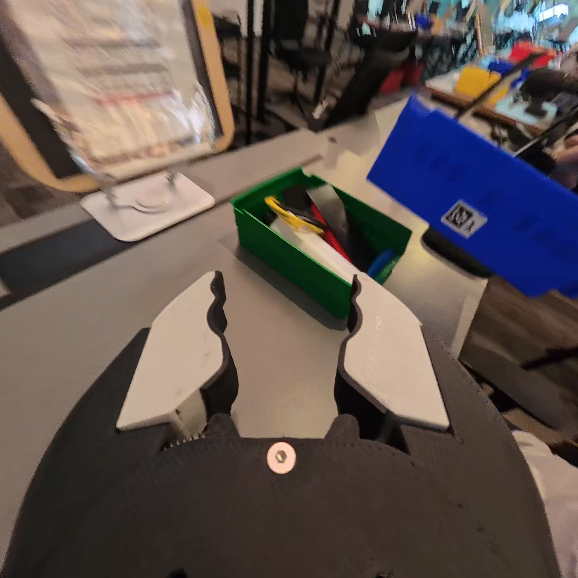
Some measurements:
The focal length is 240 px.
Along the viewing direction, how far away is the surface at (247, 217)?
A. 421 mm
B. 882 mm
A
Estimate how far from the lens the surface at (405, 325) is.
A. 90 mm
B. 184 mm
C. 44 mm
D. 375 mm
A
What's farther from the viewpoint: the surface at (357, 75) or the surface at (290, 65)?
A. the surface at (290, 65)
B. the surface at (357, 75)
A
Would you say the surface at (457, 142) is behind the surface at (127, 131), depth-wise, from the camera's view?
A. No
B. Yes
A
